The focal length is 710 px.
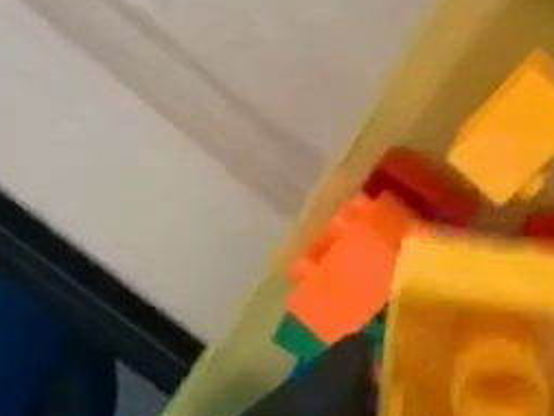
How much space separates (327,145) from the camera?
228 millimetres

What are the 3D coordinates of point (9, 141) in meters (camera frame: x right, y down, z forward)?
(-0.090, -0.023, 0.275)

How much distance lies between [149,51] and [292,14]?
0.05 metres

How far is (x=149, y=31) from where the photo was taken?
237 millimetres

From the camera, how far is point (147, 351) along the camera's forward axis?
28.6 cm

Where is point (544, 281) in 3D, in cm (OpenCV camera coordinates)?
(3.4, 0.9, 8.5)

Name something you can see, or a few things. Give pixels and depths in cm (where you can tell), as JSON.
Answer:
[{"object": "small yellow block", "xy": [502, 377], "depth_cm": 8.2}, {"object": "yellow bin", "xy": [231, 386]}]

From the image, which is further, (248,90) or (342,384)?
(248,90)

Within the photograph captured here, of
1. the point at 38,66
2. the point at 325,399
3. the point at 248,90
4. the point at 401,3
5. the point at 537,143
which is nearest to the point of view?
the point at 325,399

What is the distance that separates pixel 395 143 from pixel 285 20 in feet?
0.16

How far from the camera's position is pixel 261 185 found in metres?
0.24

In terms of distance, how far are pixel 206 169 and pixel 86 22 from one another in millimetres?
58

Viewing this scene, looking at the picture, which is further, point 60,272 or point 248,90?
point 60,272

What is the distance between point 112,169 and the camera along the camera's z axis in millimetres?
263

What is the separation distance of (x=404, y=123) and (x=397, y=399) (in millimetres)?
135

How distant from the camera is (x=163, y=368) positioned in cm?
28.7

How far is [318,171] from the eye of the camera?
0.23m

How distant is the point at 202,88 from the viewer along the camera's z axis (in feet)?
0.78
